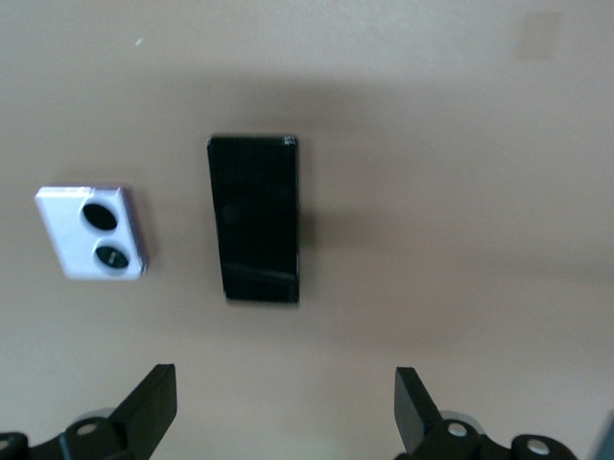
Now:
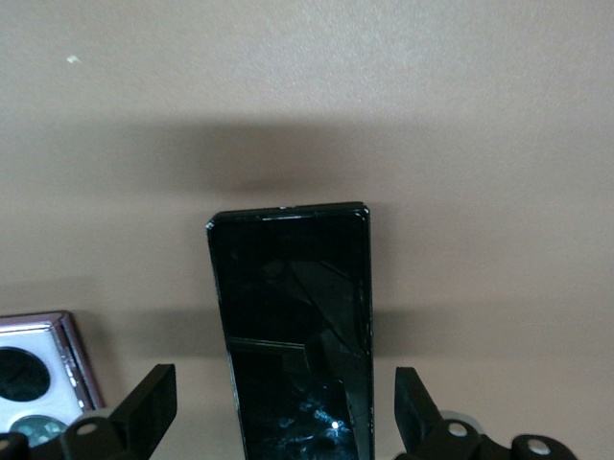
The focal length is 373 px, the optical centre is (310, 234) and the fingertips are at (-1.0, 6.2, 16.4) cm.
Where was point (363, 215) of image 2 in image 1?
[291, 144]
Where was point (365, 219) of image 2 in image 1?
[293, 148]
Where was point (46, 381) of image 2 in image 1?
[115, 222]
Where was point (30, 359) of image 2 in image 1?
[107, 208]
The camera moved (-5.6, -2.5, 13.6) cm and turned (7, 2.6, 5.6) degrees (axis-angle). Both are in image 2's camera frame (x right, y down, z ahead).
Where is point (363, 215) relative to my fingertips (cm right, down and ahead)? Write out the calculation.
In image 1: (291, 144)
Lens distortion: small
Corrected for the turn = (291, 144) rotated by (-7, -2.6, -5.6) degrees = (268, 194)
Shift in x = 268 - 363 = -95 px
Pixels from centre = 268 - 310 = -42 px
Depth = (focal length * move right - pixels from centre * move ahead) / shift = (373 * (-5.6) - (-42) * 13.6) / (-95) = (-2088.8 - (-571.2)) / (-95) = -1517.6 / (-95) = 16.0 cm
Right of the camera = (x - centre x) * depth / focal length = (363 - 310) * 16.0 / 373 = 2.3 cm
Down from the camera = (y - centre y) * depth / focal length = (215 - 234) * 16.0 / 373 = -0.8 cm
Offset = (right, down, depth) - fingertips = (2.3, -0.8, 16.0) - (-1.0, 6.2, 16.4) = (3.3, -7.0, -0.4) cm
If I closed now, would that point be between the fingertips? no
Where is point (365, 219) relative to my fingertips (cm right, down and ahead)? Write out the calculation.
In image 1: (293, 148)
Lens distortion: small
Corrected for the turn = (293, 148) rotated by (-7, -2.6, -5.6) degrees = (271, 197)
Shift in x = 271 - 365 = -94 px
Pixels from centre = 271 - 310 = -39 px
Depth = (focal length * move right - pixels from centre * move ahead) / shift = (373 * (-5.6) - (-39) * 13.6) / (-94) = (-2088.8 - (-530.4)) / (-94) = -1558.4 / (-94) = 16.6 cm
Right of the camera = (x - centre x) * depth / focal length = (365 - 310) * 16.6 / 373 = 2.4 cm
Down from the camera = (y - centre y) * depth / focal length = (219 - 234) * 16.6 / 373 = -0.7 cm
Offset = (right, down, depth) - fingertips = (2.4, -0.7, 16.6) - (-1.0, 6.2, 16.4) = (3.4, -6.9, 0.2) cm
If I closed now, would that point be between the fingertips? no
